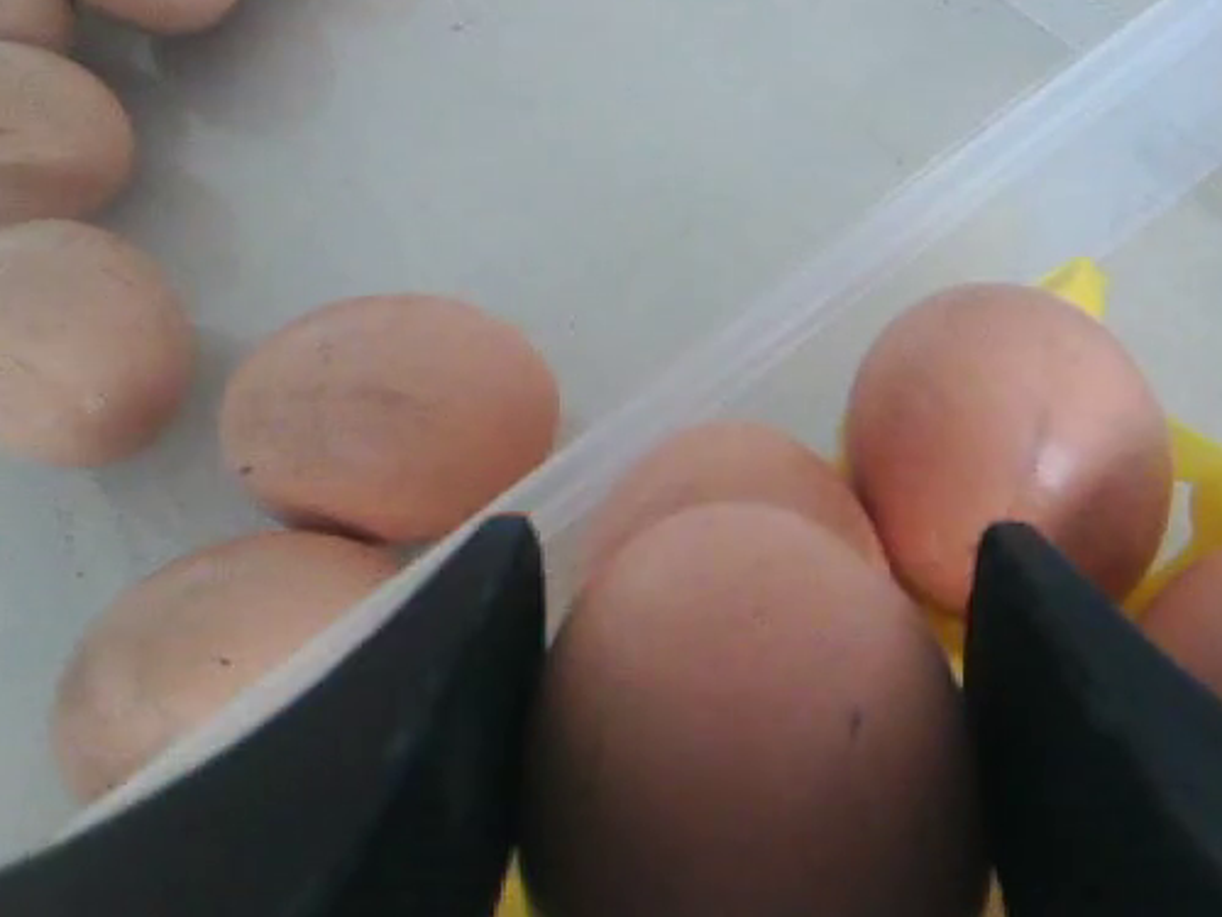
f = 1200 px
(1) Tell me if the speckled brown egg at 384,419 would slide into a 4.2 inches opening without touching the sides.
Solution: Yep
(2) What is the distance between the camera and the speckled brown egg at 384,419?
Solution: Approx. 7.5 inches
